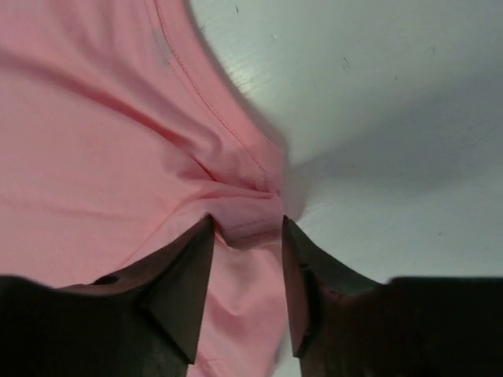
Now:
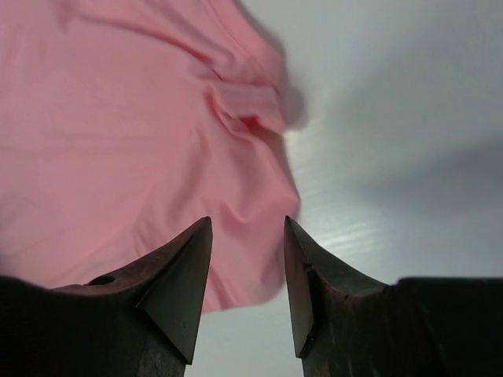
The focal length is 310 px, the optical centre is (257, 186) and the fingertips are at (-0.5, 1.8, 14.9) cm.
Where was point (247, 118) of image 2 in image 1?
[241, 224]
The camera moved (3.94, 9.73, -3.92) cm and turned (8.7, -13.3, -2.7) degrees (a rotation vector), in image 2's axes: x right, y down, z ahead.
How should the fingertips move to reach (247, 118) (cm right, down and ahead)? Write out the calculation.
Same point in image 1: (241, 224)
Lens distortion: small
With the camera's turn undone = (241, 224) rotated by (-8.7, 13.3, 2.7) degrees = (311, 275)
Shift in y = 275 − 118 = 157 px
Pixels from centre = 275 − 186 = 89 px
Depth = (focal length × move down − pixels from centre × move ahead) / shift = (310 × 9.73 − 89 × (-3.92)) / 157 = (3016.3 − (-348.88)) / 157 = 3365.18 / 157 = 21.4 cm
Right of the camera = (x − centre x) × depth / focal length = (247 − 257) × 21.4 / 310 = -0.7 cm
Down from the camera = (y − centre y) × depth / focal length = (118 − 186) × 21.4 / 310 = -4.7 cm
From the fingertips = (right, down, depth) − fingertips = (-0.7, -4.7, 21.4) − (-0.5, 1.8, 14.9) = (-0.2, -6.5, 6.5) cm
Is that point where the fingertips would close? no
